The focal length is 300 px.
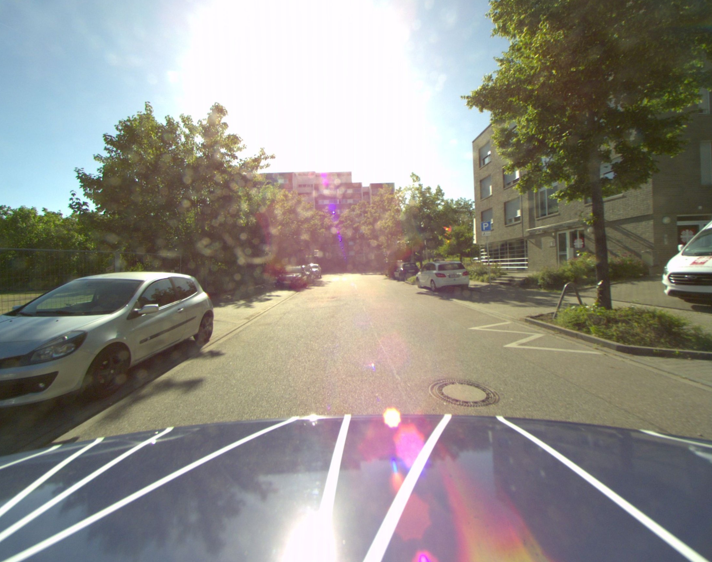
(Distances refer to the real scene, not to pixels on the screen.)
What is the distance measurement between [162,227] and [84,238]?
1206 inches

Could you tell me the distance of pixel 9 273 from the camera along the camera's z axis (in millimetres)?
30480

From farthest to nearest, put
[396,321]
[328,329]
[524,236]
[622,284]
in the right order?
[524,236] → [622,284] → [396,321] → [328,329]

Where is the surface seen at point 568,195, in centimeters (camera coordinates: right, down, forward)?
(572, -230, 800)

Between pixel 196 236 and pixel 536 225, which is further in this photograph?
pixel 536 225

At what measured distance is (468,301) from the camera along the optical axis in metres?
12.0

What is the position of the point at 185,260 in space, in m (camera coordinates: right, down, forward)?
(-7.56, -0.92, 12.91)

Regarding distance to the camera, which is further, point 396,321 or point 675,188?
point 675,188

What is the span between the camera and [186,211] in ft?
36.7

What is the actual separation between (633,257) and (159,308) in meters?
17.5

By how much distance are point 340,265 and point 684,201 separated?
54.8 metres

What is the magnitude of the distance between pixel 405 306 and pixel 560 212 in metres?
12.6

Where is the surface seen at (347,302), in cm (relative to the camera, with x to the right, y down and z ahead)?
(-35, 87, 1256)

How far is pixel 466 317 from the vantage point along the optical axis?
8787 millimetres

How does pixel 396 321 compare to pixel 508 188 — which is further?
pixel 508 188

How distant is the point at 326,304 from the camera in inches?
479

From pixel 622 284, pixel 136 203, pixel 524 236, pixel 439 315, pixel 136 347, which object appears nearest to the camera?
pixel 136 347

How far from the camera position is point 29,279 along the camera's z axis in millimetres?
30798

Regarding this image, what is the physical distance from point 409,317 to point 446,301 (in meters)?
4.00

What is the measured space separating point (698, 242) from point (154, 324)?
1289 centimetres

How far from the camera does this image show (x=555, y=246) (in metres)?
17.8

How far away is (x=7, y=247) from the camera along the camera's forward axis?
2992 cm

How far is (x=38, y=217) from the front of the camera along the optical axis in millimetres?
31350
